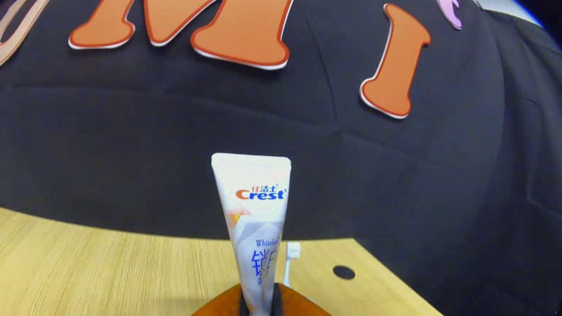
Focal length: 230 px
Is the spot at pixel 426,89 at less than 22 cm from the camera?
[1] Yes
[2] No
2
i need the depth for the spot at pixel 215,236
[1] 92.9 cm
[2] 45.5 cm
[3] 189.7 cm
2
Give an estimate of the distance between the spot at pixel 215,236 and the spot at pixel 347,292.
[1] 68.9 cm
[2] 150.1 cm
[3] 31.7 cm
3
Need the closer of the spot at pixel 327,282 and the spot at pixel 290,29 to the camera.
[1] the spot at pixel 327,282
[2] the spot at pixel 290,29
2
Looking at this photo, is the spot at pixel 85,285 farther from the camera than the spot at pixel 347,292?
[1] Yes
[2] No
2
